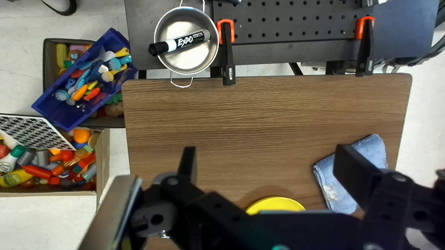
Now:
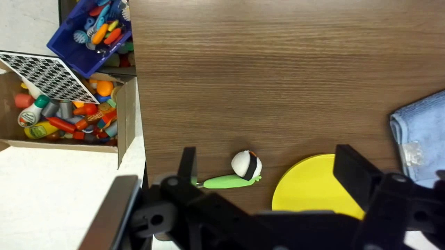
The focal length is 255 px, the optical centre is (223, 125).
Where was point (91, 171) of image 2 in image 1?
[64, 213]
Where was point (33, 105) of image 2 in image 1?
[9, 155]
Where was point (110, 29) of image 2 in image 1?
[89, 88]
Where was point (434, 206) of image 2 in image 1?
on the gripper
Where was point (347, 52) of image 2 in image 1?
[279, 126]
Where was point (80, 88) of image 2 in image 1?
[59, 138]
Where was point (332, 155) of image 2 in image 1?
[279, 197]
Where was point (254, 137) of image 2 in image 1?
[218, 188]
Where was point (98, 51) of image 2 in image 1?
[77, 106]
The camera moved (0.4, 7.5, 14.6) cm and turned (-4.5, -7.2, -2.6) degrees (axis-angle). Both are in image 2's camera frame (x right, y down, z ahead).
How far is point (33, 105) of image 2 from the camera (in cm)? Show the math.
Match in image 1: (9, 155)
Lens distortion: small
Without the rotation = (9, 155) rotated by (4.5, 7.2, 2.6) degrees = (59, 125)
Parallax in x = 59 - 33 = 26 px
Pixels from centre = 59 - 223 = -164 px
Depth = (focal length · move right - pixels from centre · move ahead) / parallax = (255 · 0.4 - (-164) · 14.6) / 26 = (102 - (-2394.4)) / 26 = 2496.4 / 26 = 96.0 cm
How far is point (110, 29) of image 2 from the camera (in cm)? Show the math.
Match in image 1: (89, 88)
Lens distortion: small
Without the rotation = (89, 88) rotated by (4.5, 7.2, 2.6) degrees = (128, 65)
Parallax in y = 65 - 29 = 36 px
Pixels from centre = 65 - 125 = -60 px
Depth = (focal length · move down - pixels from centre · move ahead) / parallax = (255 · 7.5 - (-60) · 14.6) / 36 = (1912.5 - (-876)) / 36 = 2788.5 / 36 = 77.5 cm
